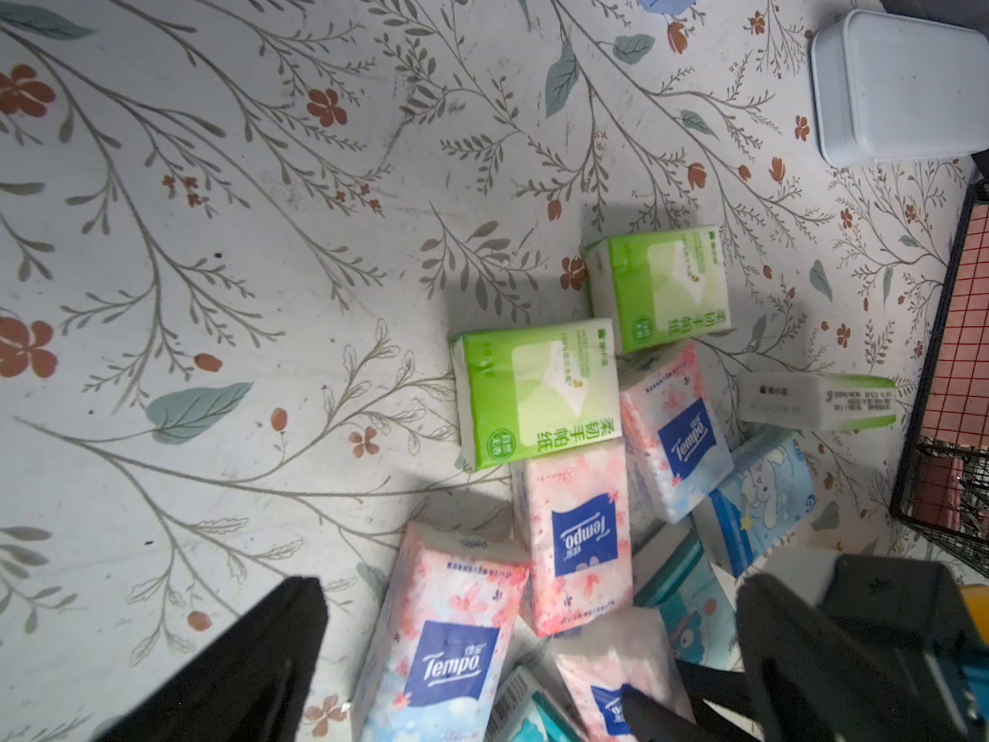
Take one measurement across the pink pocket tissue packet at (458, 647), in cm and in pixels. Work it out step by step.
Physical size ≈ 5.3 cm
Endpoints: (376, 625), (503, 660)
Size in the image = √((503 - 376)² + (660 - 625)²) = 132 px
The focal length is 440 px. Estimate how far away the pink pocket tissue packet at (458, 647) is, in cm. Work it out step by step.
Depth = focal length × physical size / size in the image = 440 × 5.3 / 132 = 17.7 cm
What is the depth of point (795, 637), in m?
0.076
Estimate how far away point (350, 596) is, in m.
0.182
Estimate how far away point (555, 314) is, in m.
0.223
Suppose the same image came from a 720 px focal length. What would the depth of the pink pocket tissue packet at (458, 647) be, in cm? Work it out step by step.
Depth = focal length × physical size / size in the image = 720 × 5.3 / 132 = 28.9 cm
